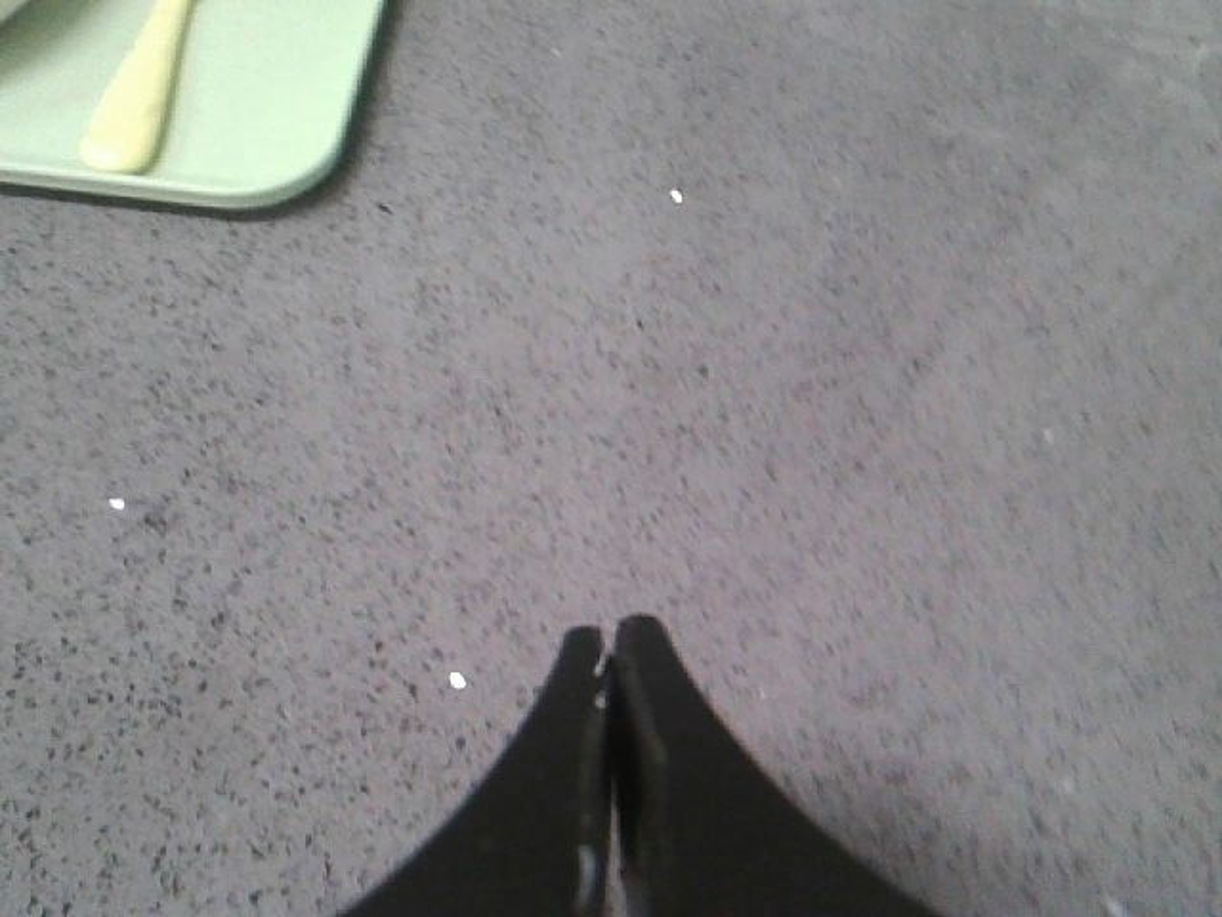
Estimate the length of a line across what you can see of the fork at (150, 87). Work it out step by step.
Real span ≈ 2.3 cm
Opposite edges: (115, 74), (171, 95)
Apparent span = √((171 - 115)² + (95 - 74)²) = 60 px
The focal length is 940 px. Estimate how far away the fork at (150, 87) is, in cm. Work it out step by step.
Depth = focal length × real span / apparent span = 940 × 2.3 / 60 = 36.0 cm
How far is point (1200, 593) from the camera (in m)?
0.28
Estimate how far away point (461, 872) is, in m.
0.07
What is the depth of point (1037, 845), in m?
0.23
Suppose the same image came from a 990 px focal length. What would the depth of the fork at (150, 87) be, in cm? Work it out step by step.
Depth = focal length × real span / apparent span = 990 × 2.3 / 60 = 38.0 cm
